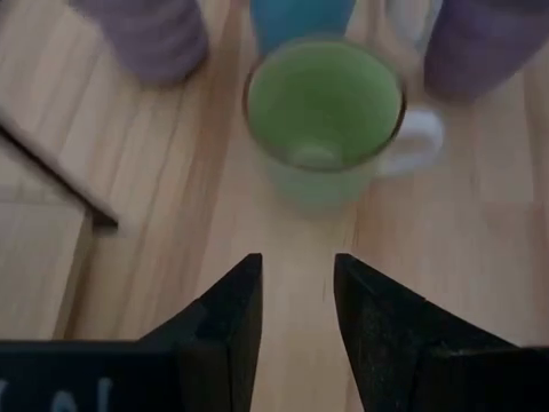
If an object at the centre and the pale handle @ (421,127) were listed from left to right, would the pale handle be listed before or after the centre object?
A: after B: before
A
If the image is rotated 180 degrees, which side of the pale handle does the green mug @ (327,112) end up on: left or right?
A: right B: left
A
